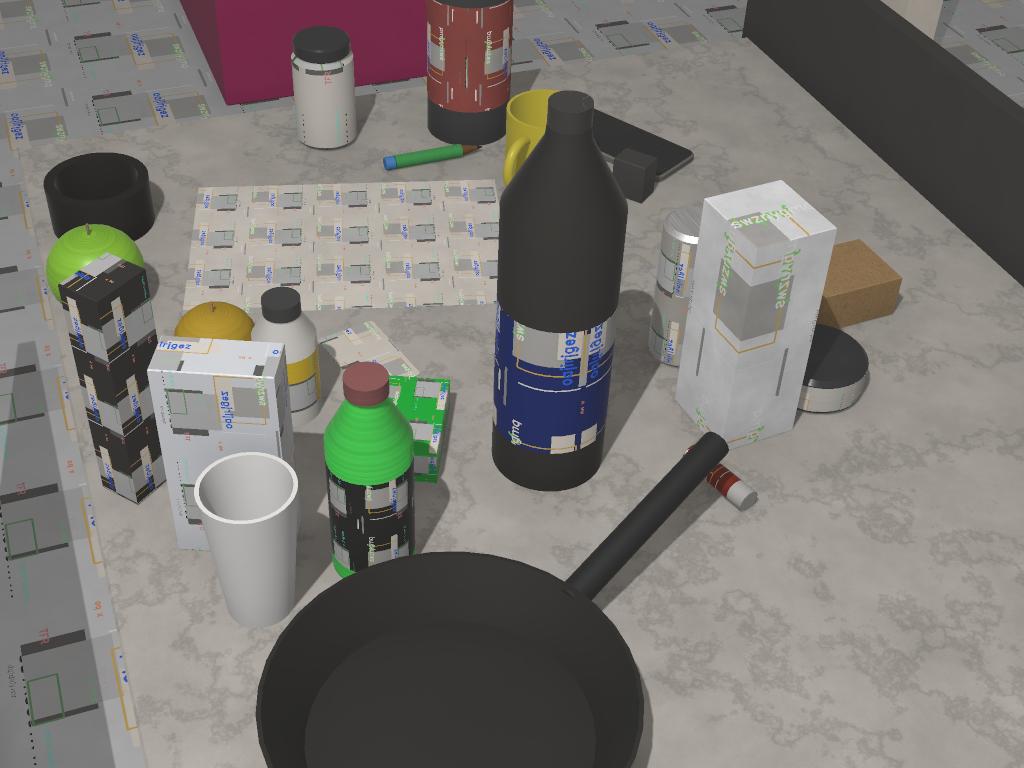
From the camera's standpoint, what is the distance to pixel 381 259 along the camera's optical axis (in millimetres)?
1277

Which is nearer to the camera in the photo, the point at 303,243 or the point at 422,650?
the point at 422,650

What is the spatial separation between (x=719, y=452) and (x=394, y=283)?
393 mm

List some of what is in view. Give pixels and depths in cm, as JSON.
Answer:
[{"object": "bottle", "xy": [369, 474], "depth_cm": 89.7}, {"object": "cup", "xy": [255, 544], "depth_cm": 87.5}]

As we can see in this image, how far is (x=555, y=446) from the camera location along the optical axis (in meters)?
1.019

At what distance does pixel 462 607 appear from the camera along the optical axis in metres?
0.943

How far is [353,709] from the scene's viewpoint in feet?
2.904

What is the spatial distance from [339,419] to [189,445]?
110 millimetres

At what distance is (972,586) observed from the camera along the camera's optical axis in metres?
0.990

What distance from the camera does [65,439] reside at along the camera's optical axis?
93.47 inches

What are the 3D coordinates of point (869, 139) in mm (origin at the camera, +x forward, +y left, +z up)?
(1463, -383, 262)

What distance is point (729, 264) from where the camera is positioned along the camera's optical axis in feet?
3.288

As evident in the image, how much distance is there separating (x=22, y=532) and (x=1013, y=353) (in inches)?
63.43

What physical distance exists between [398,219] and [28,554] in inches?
45.27

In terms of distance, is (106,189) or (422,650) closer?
(422,650)

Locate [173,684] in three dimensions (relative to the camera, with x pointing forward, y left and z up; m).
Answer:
(0.900, 0.223, -0.198)

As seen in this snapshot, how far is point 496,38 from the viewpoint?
54.00 inches

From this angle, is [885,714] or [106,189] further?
[106,189]
